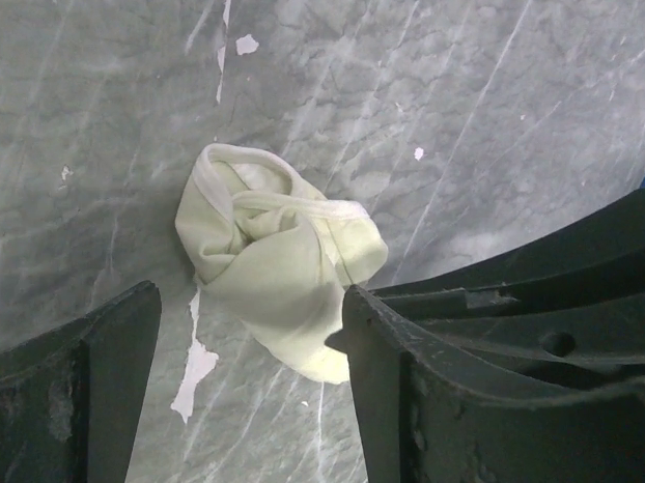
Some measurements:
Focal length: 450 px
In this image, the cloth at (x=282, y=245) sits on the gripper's right.
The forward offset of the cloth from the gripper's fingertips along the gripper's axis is 1.5cm.
